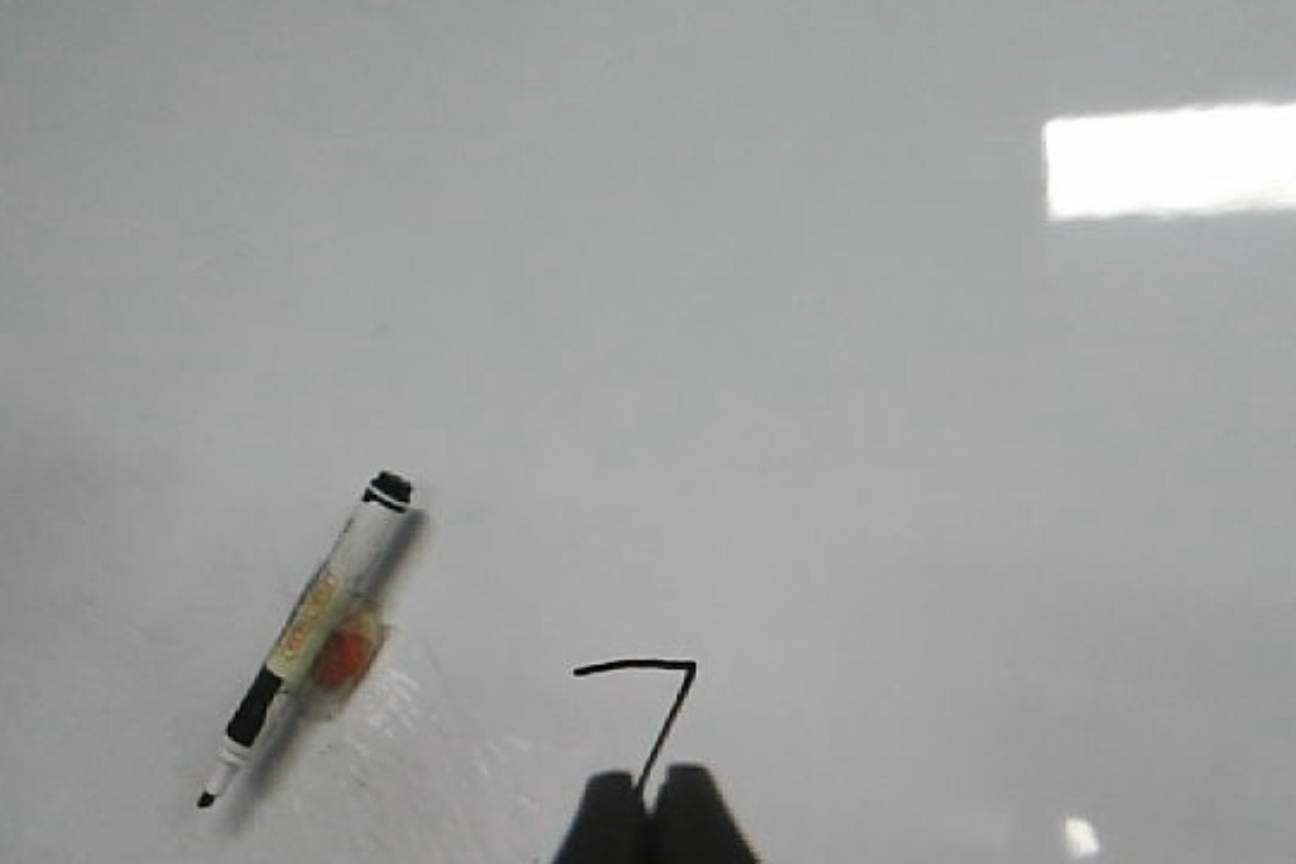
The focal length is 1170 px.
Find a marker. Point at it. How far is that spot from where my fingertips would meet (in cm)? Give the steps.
Where the fingertips would meet: at (654, 858), depth ≈ 11.7 cm
Marker: at (380, 522), depth ≈ 40.7 cm
Forward = object depth - fingertip depth = 40.7 - 11.7 = 29.0 cm
Right of the fingertips ≈ -9.3 cm
Down from the fingertips ≈ -3.8 cm
Straight-line distance = sqrt(forward^2 + right^2 + down^2) = sqrt(29.0^2 + (-9.3)^2 + (-3.8)^2) = 30.7 cm
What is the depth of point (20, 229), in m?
0.56
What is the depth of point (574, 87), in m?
0.43
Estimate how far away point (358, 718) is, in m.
0.42
